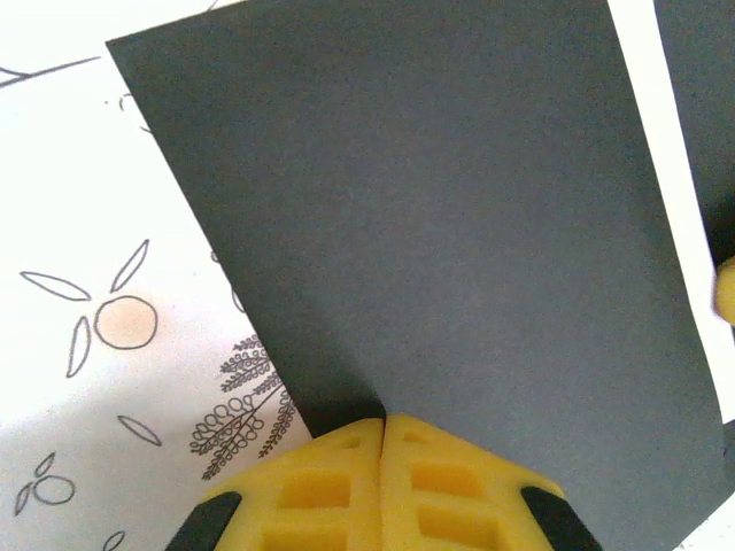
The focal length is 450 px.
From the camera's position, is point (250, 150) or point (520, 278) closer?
point (250, 150)

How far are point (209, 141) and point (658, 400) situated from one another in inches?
5.58

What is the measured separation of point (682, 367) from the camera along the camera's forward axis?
0.14 meters

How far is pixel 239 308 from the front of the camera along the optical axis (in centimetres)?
8.0

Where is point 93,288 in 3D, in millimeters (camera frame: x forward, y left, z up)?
(71, 44, -2)

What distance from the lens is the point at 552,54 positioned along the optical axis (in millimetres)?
104

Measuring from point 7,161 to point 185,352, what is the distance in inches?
1.53

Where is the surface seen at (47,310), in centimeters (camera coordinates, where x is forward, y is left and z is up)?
(6.8, 5.0, -0.5)

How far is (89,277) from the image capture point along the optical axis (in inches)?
2.77

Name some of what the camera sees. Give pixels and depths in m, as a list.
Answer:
- envelope (436, 230): 0.095 m

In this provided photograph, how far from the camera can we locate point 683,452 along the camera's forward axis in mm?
142

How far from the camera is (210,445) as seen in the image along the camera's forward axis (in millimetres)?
80

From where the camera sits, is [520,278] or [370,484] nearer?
[370,484]

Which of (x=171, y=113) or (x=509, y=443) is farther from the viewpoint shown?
(x=509, y=443)

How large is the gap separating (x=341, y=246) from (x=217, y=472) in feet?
0.16

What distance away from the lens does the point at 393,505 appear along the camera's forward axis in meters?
0.06

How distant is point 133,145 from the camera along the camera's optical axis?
7.1 centimetres
